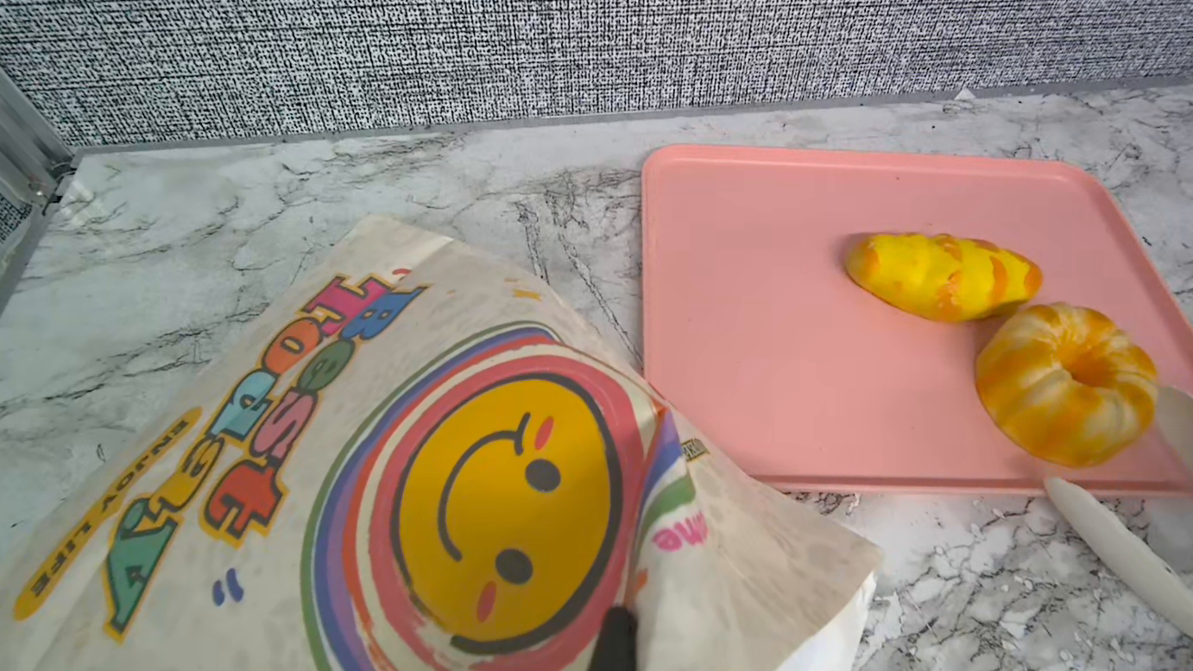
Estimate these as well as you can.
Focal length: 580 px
### The small yellow loaf at (943, 278): how wide? Tell me briefly.
Close to 54 millimetres.

### How long is the small yellow loaf at (943, 278) from one end to the other? Tell me briefly.
Maybe 123 millimetres.

### What is the direct line distance between the pink tray at (827, 386) and the small yellow loaf at (943, 278)? Answer in a sentence.
I get 101 millimetres.

### what is distance of the pink tray at (827, 386) to the camera
Answer in a sentence.
The camera is 368 millimetres from the pink tray at (827, 386).

